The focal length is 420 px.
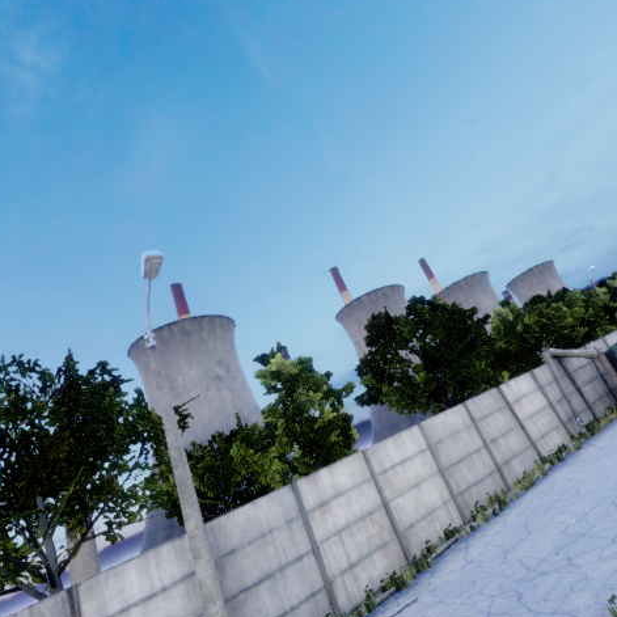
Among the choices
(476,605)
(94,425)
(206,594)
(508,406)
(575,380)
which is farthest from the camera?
(575,380)

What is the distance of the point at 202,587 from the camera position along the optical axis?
1048 cm

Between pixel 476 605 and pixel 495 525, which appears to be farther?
pixel 495 525

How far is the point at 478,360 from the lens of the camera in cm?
2341

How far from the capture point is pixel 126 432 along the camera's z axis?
1488 centimetres

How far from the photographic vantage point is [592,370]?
2365 centimetres

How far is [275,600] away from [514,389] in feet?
46.6

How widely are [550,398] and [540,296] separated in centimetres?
2144

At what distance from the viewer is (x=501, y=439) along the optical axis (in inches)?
724

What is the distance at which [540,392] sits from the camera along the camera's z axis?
69.0 feet

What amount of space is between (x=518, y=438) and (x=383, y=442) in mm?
7429

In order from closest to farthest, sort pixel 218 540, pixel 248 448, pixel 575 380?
pixel 218 540
pixel 248 448
pixel 575 380

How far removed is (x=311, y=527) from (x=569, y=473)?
9784 millimetres

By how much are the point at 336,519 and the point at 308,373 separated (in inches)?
208

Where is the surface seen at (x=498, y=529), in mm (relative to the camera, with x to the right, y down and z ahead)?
(5976, 6846, 13322)

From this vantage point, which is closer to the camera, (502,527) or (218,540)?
(218,540)

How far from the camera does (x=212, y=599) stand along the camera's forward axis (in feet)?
34.0

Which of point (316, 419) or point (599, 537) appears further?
point (316, 419)

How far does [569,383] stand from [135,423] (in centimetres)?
2132

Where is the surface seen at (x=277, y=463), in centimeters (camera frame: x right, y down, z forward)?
(-114, 610, 1764)

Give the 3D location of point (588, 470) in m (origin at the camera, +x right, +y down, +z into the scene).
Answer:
(9.89, 5.68, 14.53)

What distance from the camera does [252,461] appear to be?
1765cm

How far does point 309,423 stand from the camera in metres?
15.6
